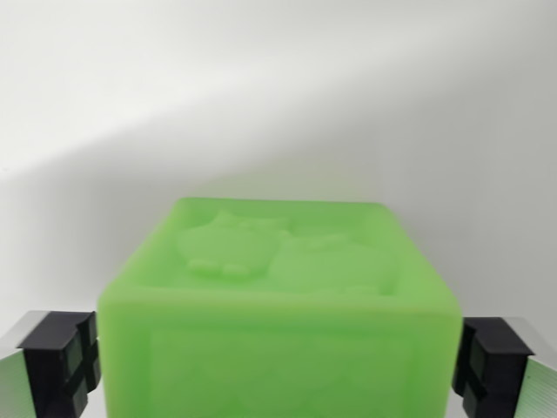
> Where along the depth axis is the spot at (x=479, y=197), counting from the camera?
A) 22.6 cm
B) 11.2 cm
B
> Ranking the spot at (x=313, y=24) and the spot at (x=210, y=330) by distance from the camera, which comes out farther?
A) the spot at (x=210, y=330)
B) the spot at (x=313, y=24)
B
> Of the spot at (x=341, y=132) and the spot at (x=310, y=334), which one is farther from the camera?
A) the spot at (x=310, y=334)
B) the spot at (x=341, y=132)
B
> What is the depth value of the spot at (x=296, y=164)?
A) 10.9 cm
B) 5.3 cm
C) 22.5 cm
A
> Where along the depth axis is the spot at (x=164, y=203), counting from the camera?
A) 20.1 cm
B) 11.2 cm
B
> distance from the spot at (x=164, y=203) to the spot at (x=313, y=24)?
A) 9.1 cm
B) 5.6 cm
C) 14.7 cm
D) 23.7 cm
B
